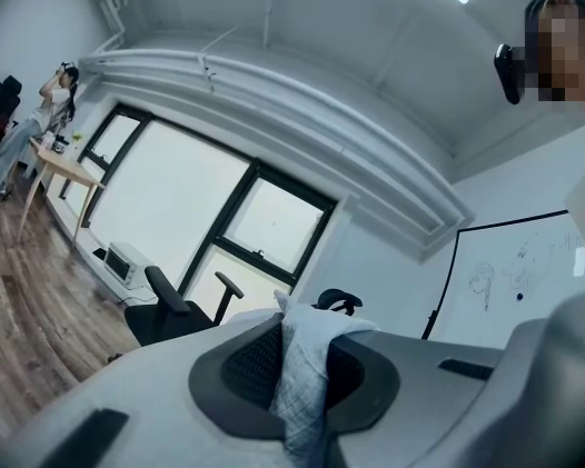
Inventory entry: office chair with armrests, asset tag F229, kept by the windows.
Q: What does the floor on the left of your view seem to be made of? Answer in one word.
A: Wood
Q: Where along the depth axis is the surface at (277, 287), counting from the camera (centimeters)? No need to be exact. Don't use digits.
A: One hundred fifty-five centimetres
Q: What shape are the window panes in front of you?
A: The window panes are rectangular.
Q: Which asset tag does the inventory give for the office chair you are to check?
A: Asset tag F229
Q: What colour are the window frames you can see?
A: The window frames are black.
